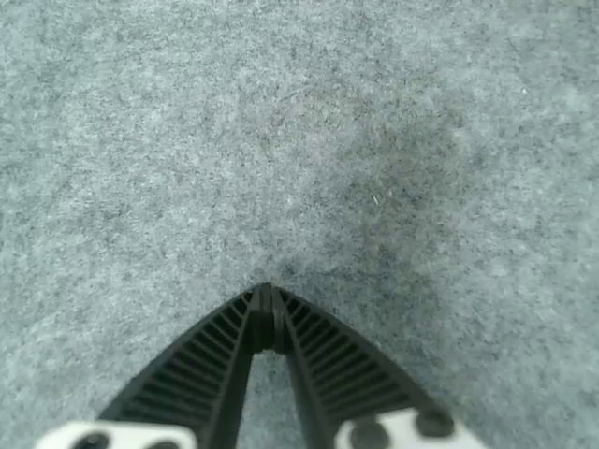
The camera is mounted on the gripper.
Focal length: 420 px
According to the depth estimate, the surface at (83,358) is 14.2 cm from the camera.
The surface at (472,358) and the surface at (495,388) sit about 1.2 cm from each other.
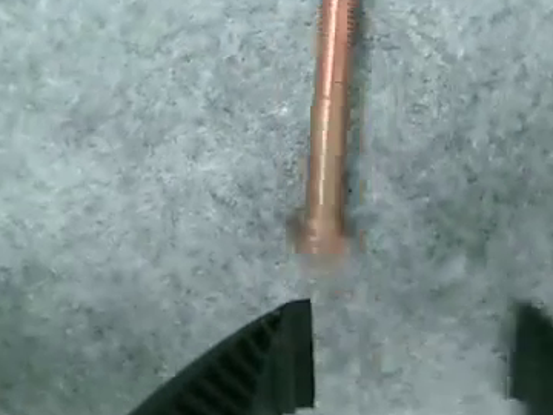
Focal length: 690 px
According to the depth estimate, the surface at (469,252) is 21.3 cm from the camera.
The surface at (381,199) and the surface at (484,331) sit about 6.2 cm from each other.
